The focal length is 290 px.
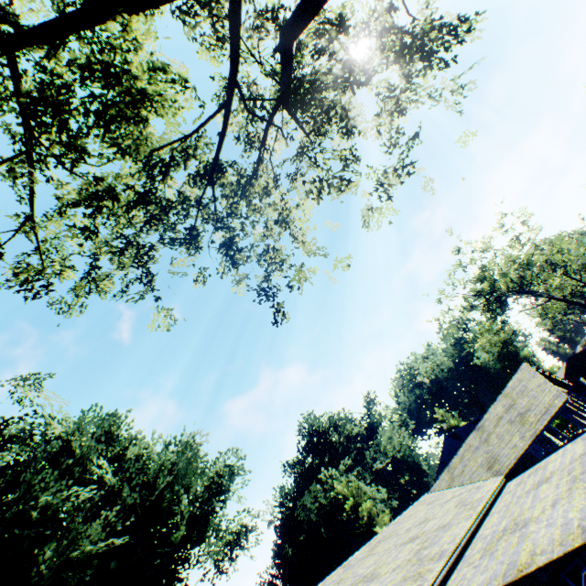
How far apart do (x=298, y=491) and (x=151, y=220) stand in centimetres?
5568

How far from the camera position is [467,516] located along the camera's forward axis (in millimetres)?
9719

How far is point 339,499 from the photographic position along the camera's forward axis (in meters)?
38.3

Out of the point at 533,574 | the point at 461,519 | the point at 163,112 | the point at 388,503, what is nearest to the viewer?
the point at 533,574

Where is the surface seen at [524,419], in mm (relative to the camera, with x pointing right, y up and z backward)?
(10831, -5941, -13727)

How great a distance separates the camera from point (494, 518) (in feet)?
29.0

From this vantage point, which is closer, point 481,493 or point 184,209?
point 184,209

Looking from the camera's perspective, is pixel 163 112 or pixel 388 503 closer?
pixel 163 112

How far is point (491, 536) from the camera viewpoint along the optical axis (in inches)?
300

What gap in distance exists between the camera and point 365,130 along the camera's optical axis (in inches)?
355

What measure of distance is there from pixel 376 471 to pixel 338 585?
135 feet

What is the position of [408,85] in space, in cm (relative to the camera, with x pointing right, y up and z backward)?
(427, 765, -1081)

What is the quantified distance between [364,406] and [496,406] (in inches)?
1627

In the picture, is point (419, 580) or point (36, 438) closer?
point (419, 580)

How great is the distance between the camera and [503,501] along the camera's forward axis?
10.1 m

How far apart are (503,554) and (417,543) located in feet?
15.8

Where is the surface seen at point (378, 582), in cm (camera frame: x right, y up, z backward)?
(240, -813, -822)

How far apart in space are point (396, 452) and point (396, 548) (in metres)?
35.4

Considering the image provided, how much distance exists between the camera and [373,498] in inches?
1553

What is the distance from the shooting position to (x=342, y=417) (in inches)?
2322

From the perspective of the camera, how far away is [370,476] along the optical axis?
4312cm

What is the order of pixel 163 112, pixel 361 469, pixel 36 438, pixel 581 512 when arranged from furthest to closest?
pixel 361 469, pixel 36 438, pixel 163 112, pixel 581 512

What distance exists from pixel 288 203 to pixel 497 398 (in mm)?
16941
